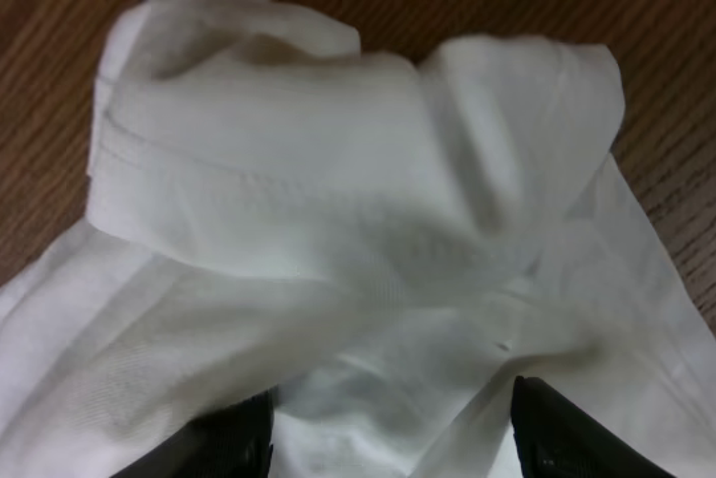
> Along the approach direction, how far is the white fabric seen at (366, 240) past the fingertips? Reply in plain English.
The remaining forward travel before the fingers are even with the white fabric seen at (366, 240) is 1.3 cm.
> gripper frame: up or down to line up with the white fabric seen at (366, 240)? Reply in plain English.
In the end effector's frame, pointing straight at the white fabric seen at (366, 240) requires the gripper to move up.
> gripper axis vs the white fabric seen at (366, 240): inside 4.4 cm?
yes
